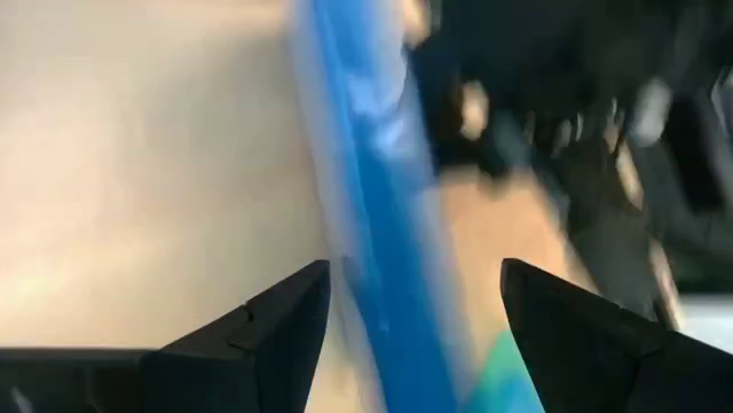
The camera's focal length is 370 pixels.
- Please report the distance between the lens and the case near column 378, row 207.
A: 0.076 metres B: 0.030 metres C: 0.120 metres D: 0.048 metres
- C
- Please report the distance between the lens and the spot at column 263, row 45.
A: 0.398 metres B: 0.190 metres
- B
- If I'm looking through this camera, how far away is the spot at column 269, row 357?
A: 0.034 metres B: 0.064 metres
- B
